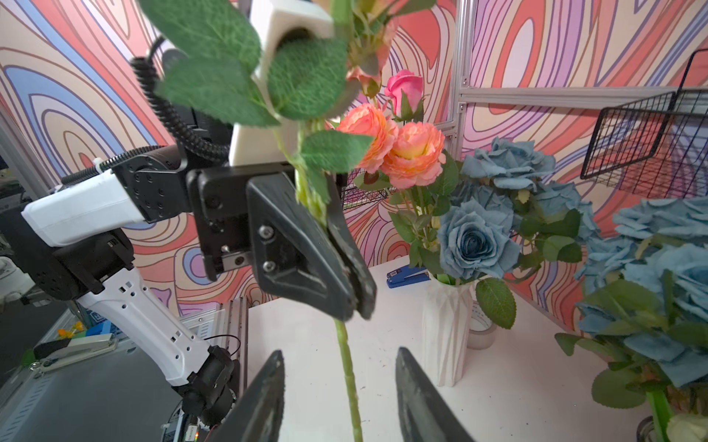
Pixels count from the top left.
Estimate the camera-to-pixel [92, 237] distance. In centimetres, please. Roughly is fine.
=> 32cm
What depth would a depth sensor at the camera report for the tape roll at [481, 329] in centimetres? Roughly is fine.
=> 54cm
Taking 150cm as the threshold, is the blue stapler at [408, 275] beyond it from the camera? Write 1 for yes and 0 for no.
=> 0
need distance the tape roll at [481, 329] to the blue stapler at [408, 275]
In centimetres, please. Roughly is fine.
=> 23cm
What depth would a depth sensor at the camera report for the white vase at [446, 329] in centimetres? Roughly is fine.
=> 43cm
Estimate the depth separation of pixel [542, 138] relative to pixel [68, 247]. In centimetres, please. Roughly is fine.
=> 25cm
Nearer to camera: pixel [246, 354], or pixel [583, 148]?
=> pixel [583, 148]
